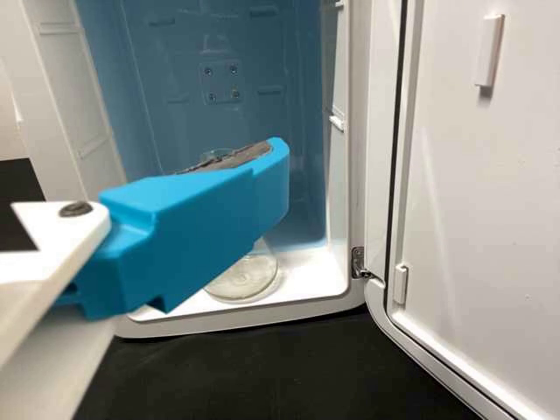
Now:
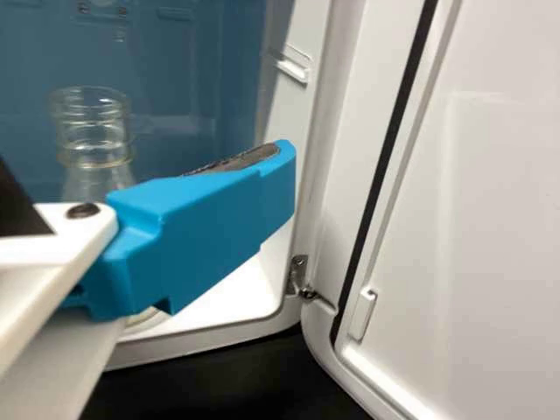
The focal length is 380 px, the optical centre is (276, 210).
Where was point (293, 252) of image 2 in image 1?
[351, 245]
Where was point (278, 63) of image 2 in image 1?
[330, 118]
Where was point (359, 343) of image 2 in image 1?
[404, 308]
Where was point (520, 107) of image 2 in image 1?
[457, 131]
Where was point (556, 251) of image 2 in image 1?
[496, 219]
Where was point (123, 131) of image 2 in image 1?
hidden
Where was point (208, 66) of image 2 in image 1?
[295, 121]
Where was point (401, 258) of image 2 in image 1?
[416, 238]
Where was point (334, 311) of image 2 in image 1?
[383, 285]
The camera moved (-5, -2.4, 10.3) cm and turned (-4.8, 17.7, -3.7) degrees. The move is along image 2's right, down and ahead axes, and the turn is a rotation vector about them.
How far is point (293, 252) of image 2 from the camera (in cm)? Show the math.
Match in image 1: (351, 245)
Lens distortion: small
With the camera's turn undone = (351, 245) rotated by (4.8, -17.7, 3.7) degrees = (231, 214)
Parallax in x = 231 - 293 = -62 px
Pixels from centre = 231 - 276 = -45 px
Depth = (focal length * move right - pixels from centre * move ahead) / parallax = (380 * (-5) - (-45) * 10.3) / (-62) = (-1900 - (-463.5)) / (-62) = -1436.5 / (-62) = 23.2 cm
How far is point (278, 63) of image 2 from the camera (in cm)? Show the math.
Match in image 1: (330, 118)
Lens distortion: small
With the camera's turn undone = (330, 118) rotated by (4.8, -17.7, 3.7) degrees = (219, 83)
Parallax in x = 219 - 278 = -59 px
Pixels from centre = 219 - 276 = -57 px
Depth = (focal length * move right - pixels from centre * move ahead) / parallax = (380 * (-5) - (-57) * 10.3) / (-59) = (-1900 - (-587.1)) / (-59) = -1312.9 / (-59) = 22.3 cm
